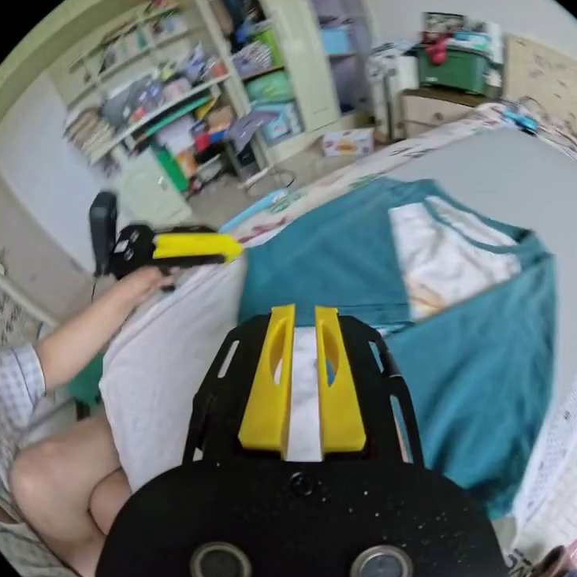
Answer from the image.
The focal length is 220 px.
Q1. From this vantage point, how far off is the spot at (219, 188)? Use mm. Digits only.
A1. 2087

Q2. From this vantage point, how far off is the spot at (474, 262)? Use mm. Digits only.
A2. 228

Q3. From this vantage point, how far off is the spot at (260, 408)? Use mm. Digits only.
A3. 65

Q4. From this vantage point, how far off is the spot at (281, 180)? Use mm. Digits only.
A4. 1736

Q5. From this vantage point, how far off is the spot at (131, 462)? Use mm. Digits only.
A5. 218

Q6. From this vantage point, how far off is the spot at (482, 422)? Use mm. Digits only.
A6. 130

